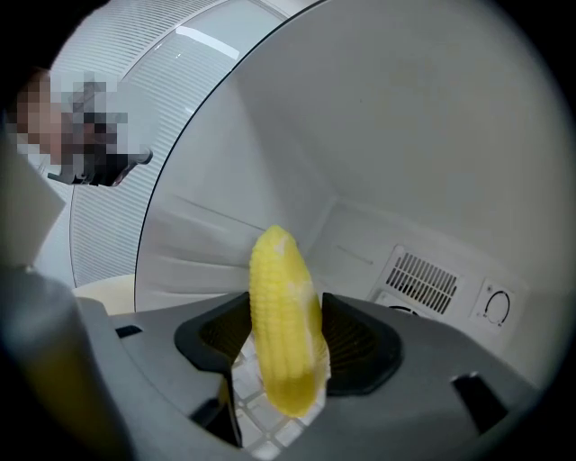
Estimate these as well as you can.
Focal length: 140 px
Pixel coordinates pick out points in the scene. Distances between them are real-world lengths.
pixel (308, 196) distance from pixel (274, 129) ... 9.5 centimetres.
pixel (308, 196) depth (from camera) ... 17.8 centimetres.
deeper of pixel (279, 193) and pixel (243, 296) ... Pixel (279, 193).
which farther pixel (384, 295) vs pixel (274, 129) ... Pixel (384, 295).
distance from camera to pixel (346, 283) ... 17.4 centimetres.
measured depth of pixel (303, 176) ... 15.7 centimetres.
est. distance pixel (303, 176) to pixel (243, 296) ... 14.0 centimetres.
